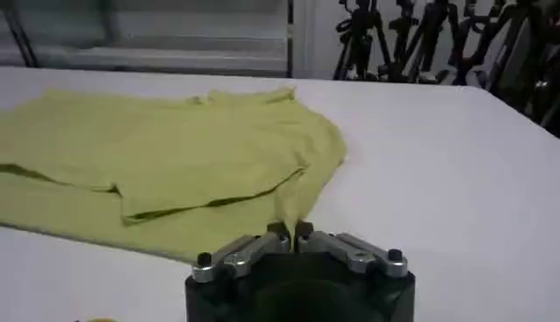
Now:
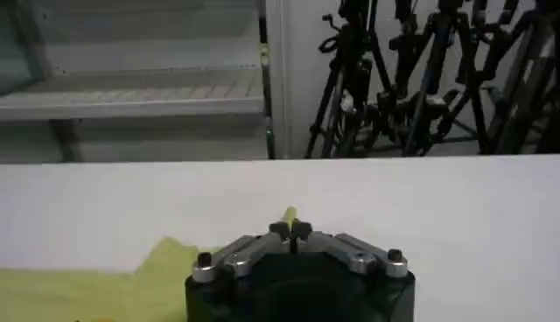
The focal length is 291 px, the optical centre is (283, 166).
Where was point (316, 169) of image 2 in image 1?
[313, 83]
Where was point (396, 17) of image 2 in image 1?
[398, 3]
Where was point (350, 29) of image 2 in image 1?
[360, 11]
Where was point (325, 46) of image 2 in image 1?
[341, 27]
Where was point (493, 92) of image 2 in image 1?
[480, 75]
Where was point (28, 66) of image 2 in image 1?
[103, 27]
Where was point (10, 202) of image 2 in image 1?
[139, 85]
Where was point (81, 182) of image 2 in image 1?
[175, 80]
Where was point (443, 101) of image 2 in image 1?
[435, 79]
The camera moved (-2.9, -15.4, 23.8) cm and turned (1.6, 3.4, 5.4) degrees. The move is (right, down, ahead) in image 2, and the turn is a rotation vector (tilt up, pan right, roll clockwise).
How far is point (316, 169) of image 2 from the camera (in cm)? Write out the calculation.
Match in image 1: (313, 83)
Lens distortion: small
With the camera's turn undone = (313, 83) rotated by (-1.6, -3.4, -5.4) degrees = (288, 90)
Parallax in y = 90 − 169 = -79 px
Pixels from centre = 90 − 166 = -76 px
Depth = (focal length × move down − pixels from centre × move ahead) / parallax = (291 × (-15.4) − (-76) × 23.8) / (-79) = (-4481.4 − (-1808.8)) / (-79) = -2672.6 / (-79) = 33.8 cm
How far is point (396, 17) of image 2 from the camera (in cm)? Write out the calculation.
Match in image 1: (398, 3)
Lens distortion: small
With the camera's turn undone = (398, 3) rotated by (-1.6, -3.4, -5.4) degrees = (362, 8)
Parallax in x = 362 − 396 = -34 px
Pixels from centre = 362 − 283 = 79 px
Depth = (focal length × move right − pixels from centre × move ahead) / parallax = (291 × (-2.9) − 79 × 23.8) / (-34) = (-843.9 − 1880.2) / (-34) = -2724.1 / (-34) = 80.1 cm
